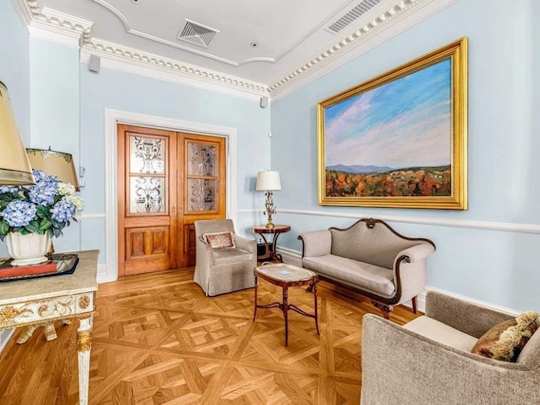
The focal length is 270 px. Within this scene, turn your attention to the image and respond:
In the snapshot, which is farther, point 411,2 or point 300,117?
point 300,117

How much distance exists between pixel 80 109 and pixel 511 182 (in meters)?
4.64

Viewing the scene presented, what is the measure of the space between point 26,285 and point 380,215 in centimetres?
307

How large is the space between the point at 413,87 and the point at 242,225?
3.23 metres

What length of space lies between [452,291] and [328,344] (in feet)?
4.39

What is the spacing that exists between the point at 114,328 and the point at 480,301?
3.18 meters

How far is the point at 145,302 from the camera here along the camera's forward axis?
2.91 metres

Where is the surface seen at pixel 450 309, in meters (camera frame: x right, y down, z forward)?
(1.02, 0.61, 1.53)

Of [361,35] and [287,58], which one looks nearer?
[361,35]

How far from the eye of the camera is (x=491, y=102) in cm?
225

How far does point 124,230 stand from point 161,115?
1782 mm

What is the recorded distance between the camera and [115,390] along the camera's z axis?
1567 millimetres

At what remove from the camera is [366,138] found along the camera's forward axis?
3.22 m

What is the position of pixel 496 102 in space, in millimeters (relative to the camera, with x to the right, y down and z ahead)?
(1863, -819, 2221)

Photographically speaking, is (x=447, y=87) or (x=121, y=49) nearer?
(x=447, y=87)

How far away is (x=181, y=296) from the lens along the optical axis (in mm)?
3088

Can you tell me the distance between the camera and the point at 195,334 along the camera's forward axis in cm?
223

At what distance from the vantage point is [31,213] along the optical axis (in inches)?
54.4

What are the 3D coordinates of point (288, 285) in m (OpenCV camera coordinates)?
(0.15, 0.66, 2.13)

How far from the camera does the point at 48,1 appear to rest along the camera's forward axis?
2766 millimetres

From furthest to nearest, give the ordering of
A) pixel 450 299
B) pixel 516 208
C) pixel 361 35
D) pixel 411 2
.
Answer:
1. pixel 361 35
2. pixel 411 2
3. pixel 516 208
4. pixel 450 299

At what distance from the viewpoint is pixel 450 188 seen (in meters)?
2.47

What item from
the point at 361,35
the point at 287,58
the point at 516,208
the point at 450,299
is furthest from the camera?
the point at 287,58
